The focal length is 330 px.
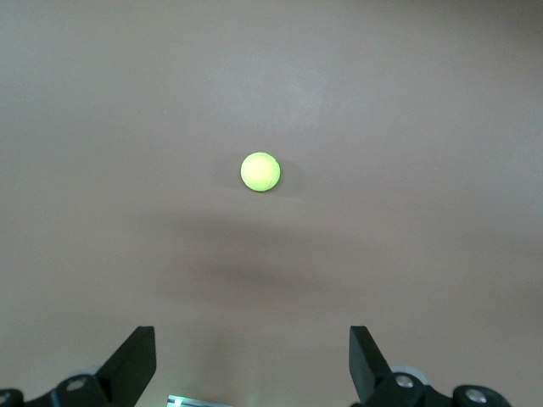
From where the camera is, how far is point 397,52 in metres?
0.545

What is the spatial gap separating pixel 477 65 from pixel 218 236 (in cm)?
53.4

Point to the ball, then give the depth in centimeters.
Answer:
(260, 172), 54.7 centimeters

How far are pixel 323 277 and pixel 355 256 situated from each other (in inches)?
2.78

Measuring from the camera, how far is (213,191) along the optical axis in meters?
0.593

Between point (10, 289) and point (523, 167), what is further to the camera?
point (10, 289)

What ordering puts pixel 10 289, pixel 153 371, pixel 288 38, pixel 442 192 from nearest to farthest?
1. pixel 153 371
2. pixel 288 38
3. pixel 442 192
4. pixel 10 289

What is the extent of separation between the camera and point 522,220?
0.589 metres

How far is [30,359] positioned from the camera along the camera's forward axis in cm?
66.0

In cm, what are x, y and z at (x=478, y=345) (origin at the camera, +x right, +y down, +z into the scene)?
(39.7, 26.9, 63.2)

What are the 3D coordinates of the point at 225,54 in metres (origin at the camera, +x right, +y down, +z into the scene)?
(-0.082, -0.257, 0.552)

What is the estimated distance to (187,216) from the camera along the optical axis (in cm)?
60.2

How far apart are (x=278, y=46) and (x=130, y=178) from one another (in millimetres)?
348

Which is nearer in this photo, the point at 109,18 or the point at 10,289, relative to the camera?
the point at 109,18

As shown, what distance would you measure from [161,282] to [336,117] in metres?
0.443

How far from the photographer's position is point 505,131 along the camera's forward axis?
56.3cm

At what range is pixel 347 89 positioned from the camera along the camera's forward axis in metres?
0.557

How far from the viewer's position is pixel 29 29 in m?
0.551
